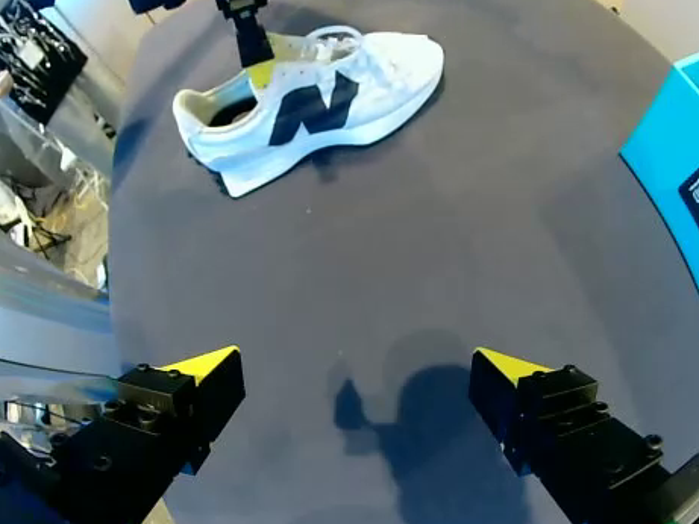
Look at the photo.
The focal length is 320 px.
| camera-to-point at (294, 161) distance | 31.6 cm |
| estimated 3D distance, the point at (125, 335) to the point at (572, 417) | 43.1 cm |
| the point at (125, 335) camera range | 32.2 cm |
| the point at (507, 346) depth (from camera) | 23.3 cm |
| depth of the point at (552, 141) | 27.0 cm |
